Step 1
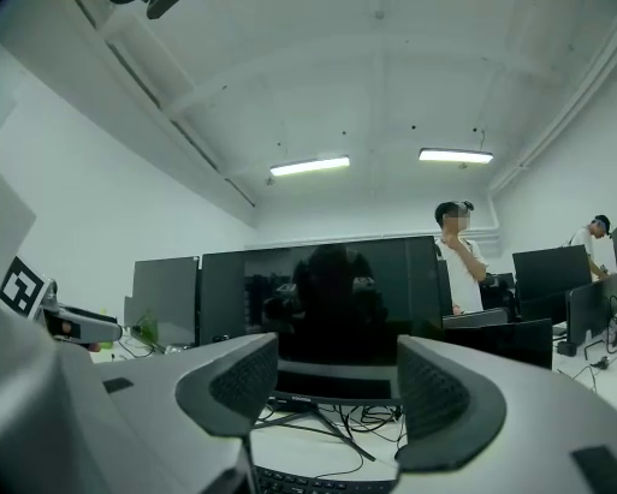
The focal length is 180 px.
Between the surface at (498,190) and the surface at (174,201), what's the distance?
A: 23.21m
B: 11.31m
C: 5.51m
C
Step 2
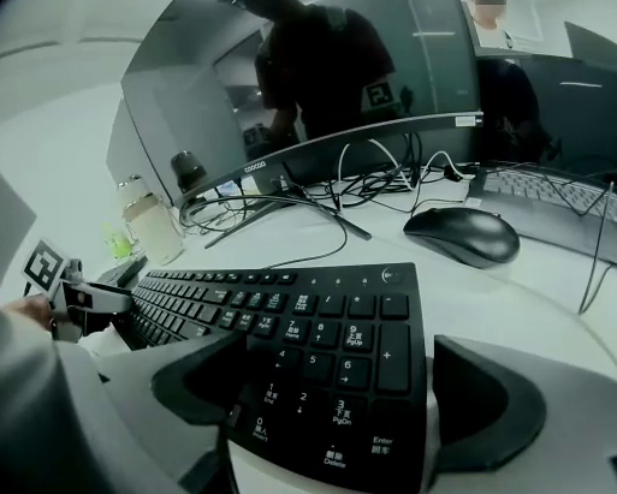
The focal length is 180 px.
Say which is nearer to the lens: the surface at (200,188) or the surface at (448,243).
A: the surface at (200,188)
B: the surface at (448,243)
B
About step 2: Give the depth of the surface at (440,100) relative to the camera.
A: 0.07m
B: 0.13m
B
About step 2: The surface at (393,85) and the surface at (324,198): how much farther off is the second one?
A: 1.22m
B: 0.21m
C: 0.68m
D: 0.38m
B
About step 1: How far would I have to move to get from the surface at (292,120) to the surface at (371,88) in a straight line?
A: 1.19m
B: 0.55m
A
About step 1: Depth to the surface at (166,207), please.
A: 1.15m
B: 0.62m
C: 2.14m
C
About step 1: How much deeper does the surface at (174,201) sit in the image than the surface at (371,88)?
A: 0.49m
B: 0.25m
A
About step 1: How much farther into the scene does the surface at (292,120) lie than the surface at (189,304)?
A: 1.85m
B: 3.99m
A
